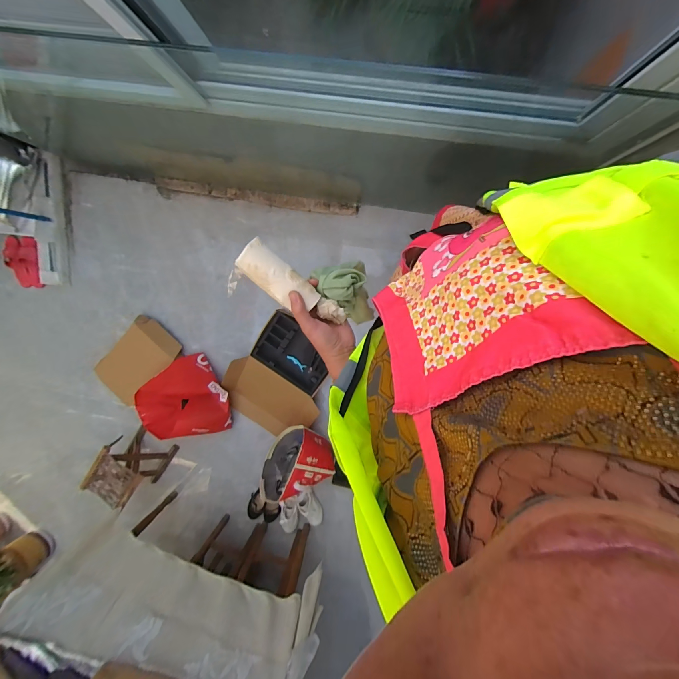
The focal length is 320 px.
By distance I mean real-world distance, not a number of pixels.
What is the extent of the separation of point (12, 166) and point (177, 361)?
1081 mm

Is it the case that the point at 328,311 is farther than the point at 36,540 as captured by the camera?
No

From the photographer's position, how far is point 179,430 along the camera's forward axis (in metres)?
1.460

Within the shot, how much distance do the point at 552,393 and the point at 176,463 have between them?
1.987m

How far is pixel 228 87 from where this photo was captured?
738 mm

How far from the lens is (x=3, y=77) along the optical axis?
1.188 m

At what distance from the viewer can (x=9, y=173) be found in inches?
53.69

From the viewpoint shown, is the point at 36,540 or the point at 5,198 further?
the point at 36,540

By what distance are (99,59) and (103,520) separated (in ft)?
6.442

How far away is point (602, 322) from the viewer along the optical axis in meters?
0.171

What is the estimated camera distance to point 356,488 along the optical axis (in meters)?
0.280

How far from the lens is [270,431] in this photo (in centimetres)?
170.3

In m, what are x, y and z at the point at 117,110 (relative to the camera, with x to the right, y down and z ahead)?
(-0.925, -0.955, 1.326)

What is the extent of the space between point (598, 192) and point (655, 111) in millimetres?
627

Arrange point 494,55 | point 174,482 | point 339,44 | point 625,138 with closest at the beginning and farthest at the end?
point 625,138
point 339,44
point 494,55
point 174,482

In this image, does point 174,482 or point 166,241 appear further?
point 174,482

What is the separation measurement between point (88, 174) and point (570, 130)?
1902 mm

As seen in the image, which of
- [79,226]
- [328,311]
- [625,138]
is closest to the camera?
[328,311]

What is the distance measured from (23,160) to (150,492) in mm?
1660

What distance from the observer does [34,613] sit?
981mm

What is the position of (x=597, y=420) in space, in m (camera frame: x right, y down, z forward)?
(0.126, 0.040, 0.155)

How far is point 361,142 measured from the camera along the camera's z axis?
1.223 metres

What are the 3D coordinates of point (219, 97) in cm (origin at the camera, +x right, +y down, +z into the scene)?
(-29.0, -58.5, 76.9)
